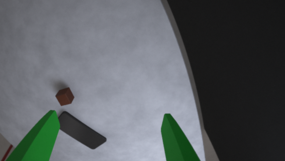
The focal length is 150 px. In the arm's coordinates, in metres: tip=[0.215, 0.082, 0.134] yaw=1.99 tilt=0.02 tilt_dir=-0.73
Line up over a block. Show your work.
Block: pixel (64, 97)
Spot straight below the gripper: (119, 51)
Gap right in the image ≈ -0.111 m
Gap up in the image ≈ -0.090 m
Image right, in the arm's axes = (cos(yaw), sin(yaw)) = (cos(1.99), sin(1.99)) = (-0.407, 0.913)
Image up, in the arm's axes = (-sin(yaw), cos(yaw)) = (-0.913, -0.407)
Move = gap right · image right + gap up · image up = -0.111 · (-0.407, 0.913) + (-0.090) · (-0.913, -0.407) = (0.127, -0.065) m
Goal = tip + move = (0.215, 0.082) + (0.127, -0.065) = (0.342, 0.017) m
Distance to move = √(0.127² + (-0.065)²) = 0.143 m
Lined up to begin with (within 0.02 m)? 0.143 ≥ 0.02, so no
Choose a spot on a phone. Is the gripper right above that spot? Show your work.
Phone: pixel (80, 131)
Spot straight below the gripper: (119, 51)
Gap right in the image ≈ -0.100 m
Gap up in the image ≈ -0.210 m
Image right, in the arm's axes = (cos(yaw), sin(yaw)) = (cos(1.99), sin(1.99)) = (-0.407, 0.913)
Image up, in the arm's axes = (-sin(yaw), cos(yaw)) = (-0.913, -0.407)
Move = gap right · image right + gap up · image up = -0.100 · (-0.407, 0.913) + (-0.210) · (-0.913, -0.407) = (0.232, -0.006) m
Goal = tip + move = (0.215, 0.082) + (0.232, -0.006) = (0.447, 0.076) m
Distance to move = √(0.232² + (-0.006)²) = 0.232 m
Lined up (within 0.02 m)? 0.232 ≥ 0.02, so no
